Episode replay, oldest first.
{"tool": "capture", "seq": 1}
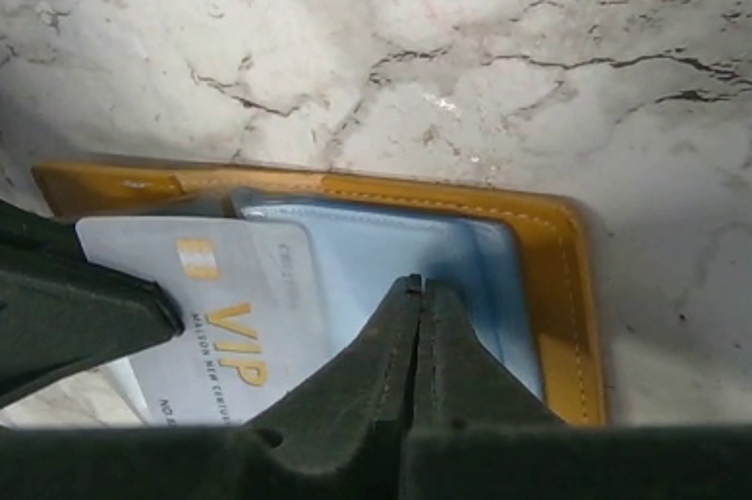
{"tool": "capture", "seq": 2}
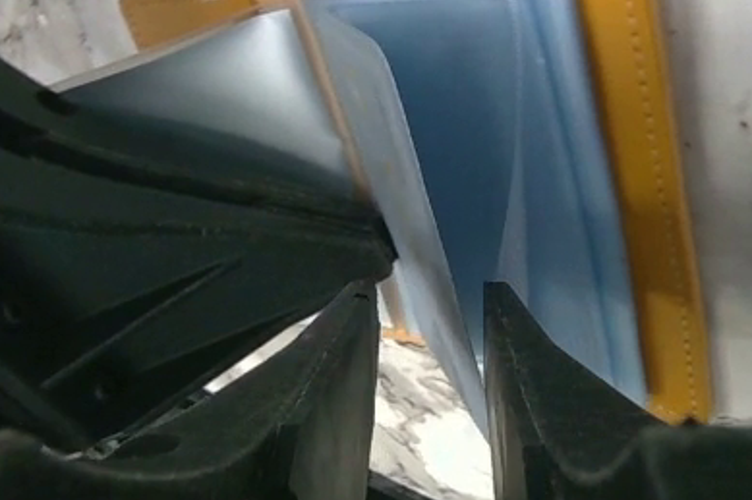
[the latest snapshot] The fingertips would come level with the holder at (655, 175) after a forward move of 0.7 cm.
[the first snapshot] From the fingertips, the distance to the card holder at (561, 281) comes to 2.7 cm.
